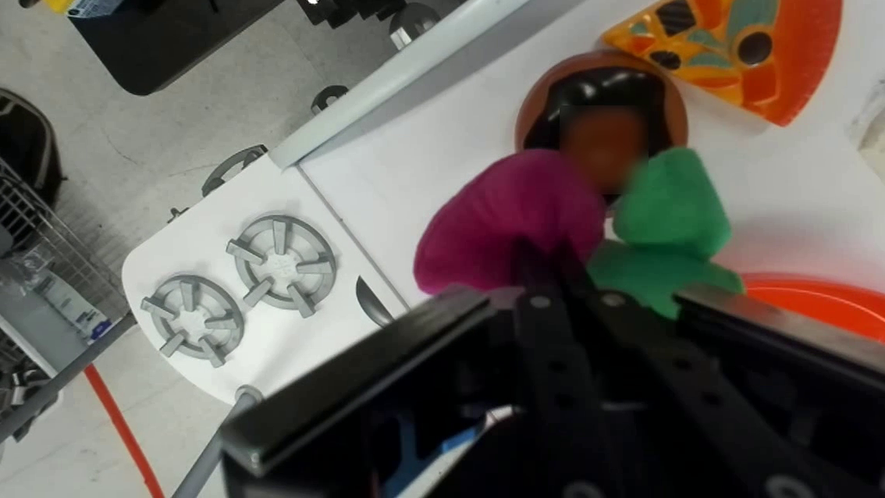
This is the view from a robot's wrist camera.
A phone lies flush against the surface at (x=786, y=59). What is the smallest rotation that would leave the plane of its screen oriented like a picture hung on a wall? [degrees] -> around 84 deg
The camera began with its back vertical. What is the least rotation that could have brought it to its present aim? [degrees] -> around 60 deg
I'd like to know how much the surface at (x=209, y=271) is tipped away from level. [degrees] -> around 4 deg
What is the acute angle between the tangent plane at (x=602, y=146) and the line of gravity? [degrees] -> around 71 deg
